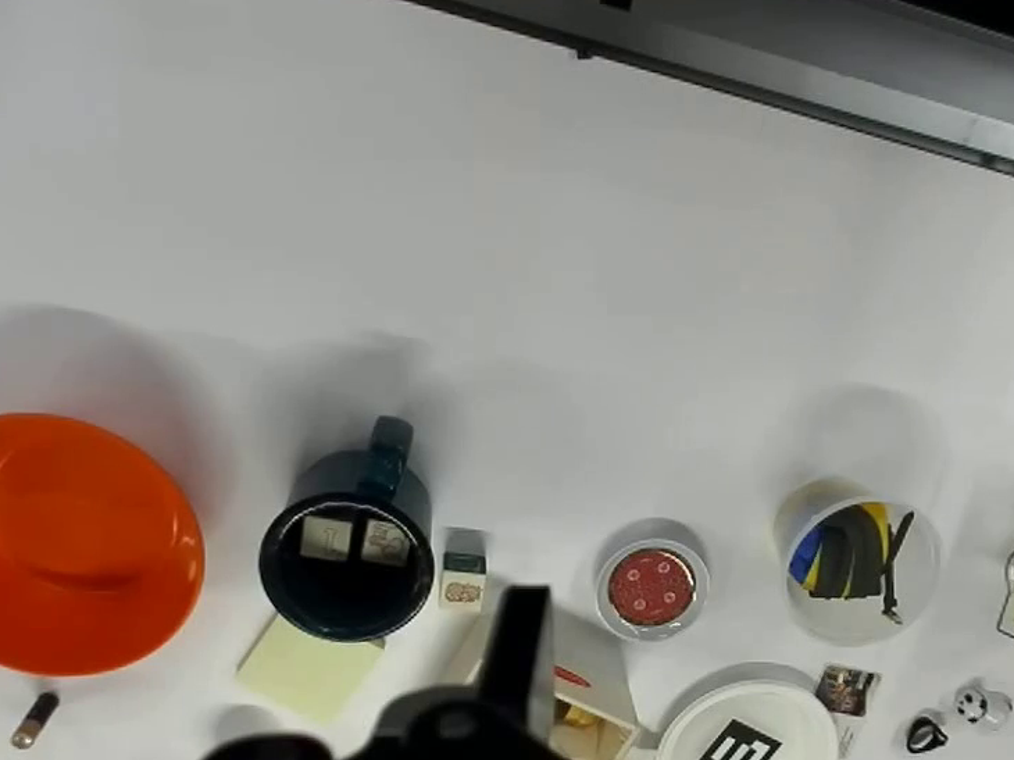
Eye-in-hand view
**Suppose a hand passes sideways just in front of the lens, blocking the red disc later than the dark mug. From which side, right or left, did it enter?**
left

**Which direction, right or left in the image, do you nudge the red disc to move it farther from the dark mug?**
right

